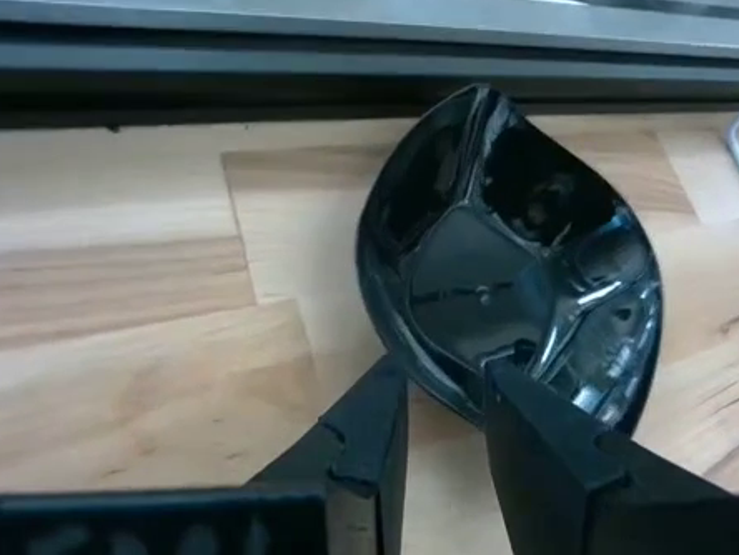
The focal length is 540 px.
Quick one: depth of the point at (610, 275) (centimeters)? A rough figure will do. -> 14
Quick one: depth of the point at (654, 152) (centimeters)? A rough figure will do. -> 20
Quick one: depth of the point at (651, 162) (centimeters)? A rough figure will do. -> 20
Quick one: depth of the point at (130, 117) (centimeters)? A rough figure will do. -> 14
